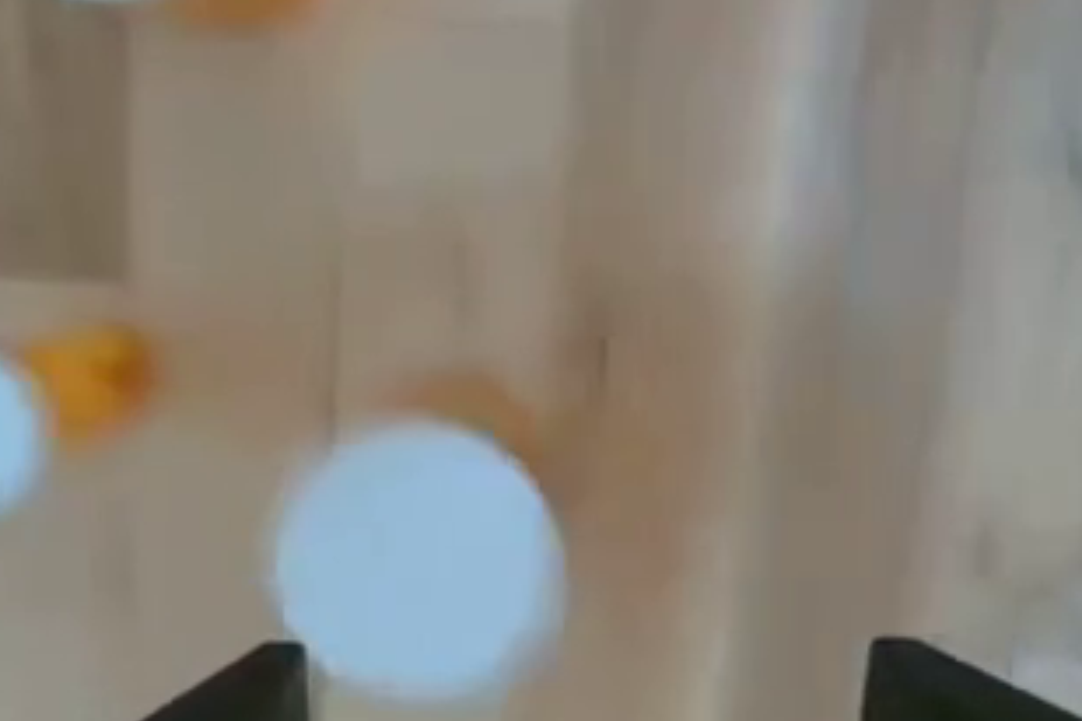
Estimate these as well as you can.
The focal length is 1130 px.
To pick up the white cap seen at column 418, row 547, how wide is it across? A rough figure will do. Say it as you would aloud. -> five centimetres
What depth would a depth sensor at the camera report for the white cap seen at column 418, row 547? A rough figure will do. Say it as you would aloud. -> eighteen centimetres
